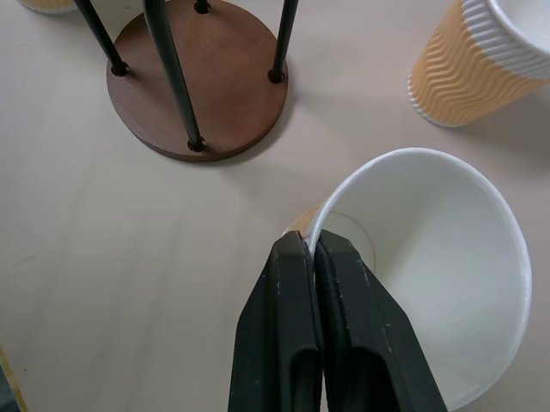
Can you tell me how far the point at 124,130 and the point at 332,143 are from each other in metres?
0.128

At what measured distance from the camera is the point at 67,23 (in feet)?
0.705

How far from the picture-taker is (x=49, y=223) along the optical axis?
0.620ft

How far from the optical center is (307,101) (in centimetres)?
22.2

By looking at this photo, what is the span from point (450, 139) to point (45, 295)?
0.262m

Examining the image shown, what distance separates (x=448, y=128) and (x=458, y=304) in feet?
0.500

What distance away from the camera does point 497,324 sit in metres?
0.101

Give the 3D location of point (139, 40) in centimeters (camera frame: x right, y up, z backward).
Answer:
(-8.1, 10.2, -20.9)

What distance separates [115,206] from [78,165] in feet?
0.109

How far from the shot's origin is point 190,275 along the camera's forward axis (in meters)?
0.192

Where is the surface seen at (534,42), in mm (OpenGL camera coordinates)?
(112, 70, -144)

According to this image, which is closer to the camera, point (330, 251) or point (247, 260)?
point (330, 251)

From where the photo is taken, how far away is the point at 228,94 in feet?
0.687

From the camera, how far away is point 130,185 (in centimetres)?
19.8

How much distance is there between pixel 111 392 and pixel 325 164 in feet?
0.568

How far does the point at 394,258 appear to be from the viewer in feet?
0.500

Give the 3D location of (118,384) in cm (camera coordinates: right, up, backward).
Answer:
(-7.9, -9.2, -17.6)

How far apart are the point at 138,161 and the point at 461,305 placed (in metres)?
0.177

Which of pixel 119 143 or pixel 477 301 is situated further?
pixel 119 143

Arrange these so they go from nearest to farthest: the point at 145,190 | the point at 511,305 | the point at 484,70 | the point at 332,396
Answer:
1. the point at 332,396
2. the point at 511,305
3. the point at 484,70
4. the point at 145,190

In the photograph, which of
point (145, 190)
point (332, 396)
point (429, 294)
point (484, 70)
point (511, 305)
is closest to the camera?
point (332, 396)

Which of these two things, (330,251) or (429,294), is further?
(429,294)

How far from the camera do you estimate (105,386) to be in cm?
17.5
